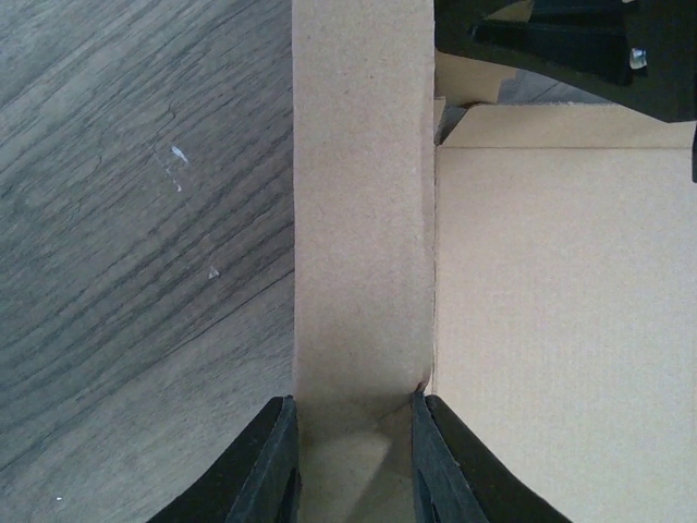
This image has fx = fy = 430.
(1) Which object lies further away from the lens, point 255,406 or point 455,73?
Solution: Point 255,406.
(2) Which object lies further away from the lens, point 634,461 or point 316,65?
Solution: Point 634,461.
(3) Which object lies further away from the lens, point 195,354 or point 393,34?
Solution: Point 195,354.
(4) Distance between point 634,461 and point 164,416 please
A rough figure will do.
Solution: 240 millimeters.
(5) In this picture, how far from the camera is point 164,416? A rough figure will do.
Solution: 219 millimeters.
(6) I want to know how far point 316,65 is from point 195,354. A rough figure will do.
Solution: 174 millimeters.
